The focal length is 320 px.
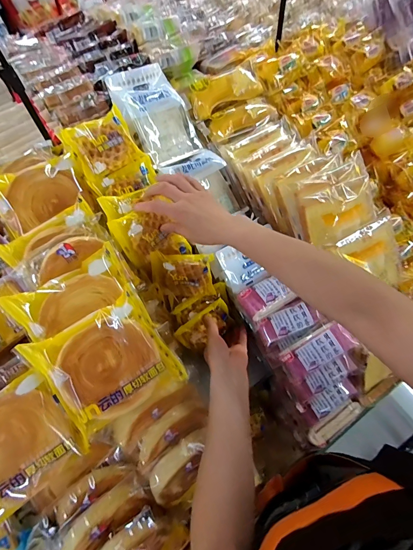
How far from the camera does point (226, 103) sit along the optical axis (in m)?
0.656

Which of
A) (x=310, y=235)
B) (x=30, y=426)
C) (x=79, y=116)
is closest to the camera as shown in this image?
(x=30, y=426)

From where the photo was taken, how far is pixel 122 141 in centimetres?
52.4

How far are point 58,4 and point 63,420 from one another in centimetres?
258.1

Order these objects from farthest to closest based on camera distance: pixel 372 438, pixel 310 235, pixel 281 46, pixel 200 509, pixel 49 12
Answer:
1. pixel 49 12
2. pixel 372 438
3. pixel 281 46
4. pixel 310 235
5. pixel 200 509

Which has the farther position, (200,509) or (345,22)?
(345,22)

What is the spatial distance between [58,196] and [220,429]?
1.435 ft

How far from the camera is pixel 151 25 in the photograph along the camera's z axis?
2.156 ft

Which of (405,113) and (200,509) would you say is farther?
(405,113)

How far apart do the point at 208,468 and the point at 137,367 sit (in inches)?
5.91

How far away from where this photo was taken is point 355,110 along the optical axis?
63.7 centimetres

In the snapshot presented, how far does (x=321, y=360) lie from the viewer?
1.672 ft

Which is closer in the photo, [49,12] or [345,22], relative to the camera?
[345,22]

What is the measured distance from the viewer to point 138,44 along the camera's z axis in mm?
665

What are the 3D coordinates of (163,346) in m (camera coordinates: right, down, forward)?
(-0.061, 0.102, 0.448)

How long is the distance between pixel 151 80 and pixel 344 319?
534mm

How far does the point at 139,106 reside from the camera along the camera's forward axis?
22.09 inches

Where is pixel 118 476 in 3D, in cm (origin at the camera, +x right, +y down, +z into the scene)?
(-12.6, 28.8, 45.1)

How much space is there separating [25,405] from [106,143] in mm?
405

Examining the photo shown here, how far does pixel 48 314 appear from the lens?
17.18 inches

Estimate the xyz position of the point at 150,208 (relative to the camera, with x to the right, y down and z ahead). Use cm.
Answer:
(-8.3, -10.0, 47.4)

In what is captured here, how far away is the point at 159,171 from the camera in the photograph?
564 millimetres

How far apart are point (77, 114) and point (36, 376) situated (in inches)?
19.34
